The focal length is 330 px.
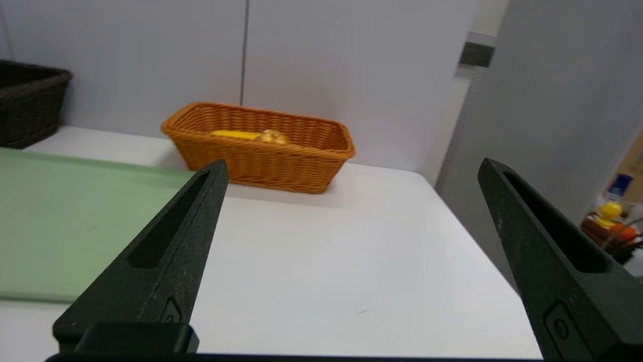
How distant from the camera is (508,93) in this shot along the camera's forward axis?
34.27 inches

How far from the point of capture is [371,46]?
59.6cm

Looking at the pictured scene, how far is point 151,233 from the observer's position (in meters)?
0.081

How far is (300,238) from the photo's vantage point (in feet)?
1.376

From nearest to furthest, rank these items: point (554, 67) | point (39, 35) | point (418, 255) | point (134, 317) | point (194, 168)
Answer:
point (134, 317)
point (418, 255)
point (194, 168)
point (39, 35)
point (554, 67)

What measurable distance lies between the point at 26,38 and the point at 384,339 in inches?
29.12

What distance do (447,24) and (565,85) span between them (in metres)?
0.400

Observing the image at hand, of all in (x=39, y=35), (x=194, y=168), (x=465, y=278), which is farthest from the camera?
(x=39, y=35)

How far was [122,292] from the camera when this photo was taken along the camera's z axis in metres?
0.065

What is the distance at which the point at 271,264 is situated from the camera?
366 mm

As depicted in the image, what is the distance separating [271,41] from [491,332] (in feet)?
1.796

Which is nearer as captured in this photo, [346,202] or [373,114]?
[346,202]

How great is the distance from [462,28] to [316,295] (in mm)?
540

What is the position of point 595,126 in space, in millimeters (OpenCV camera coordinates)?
(616, -129, 732)

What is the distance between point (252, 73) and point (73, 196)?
349 mm

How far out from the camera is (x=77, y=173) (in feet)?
1.516

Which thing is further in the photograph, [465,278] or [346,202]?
[346,202]

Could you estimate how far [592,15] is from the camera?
2.373ft

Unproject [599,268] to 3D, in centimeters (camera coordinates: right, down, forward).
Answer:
(6.3, 2.0, 7.4)

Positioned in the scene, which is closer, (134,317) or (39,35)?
(134,317)

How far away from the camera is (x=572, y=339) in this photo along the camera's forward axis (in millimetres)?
69

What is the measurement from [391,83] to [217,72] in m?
0.329

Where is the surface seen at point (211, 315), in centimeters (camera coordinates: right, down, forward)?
(-10.1, 11.9, 29.1)
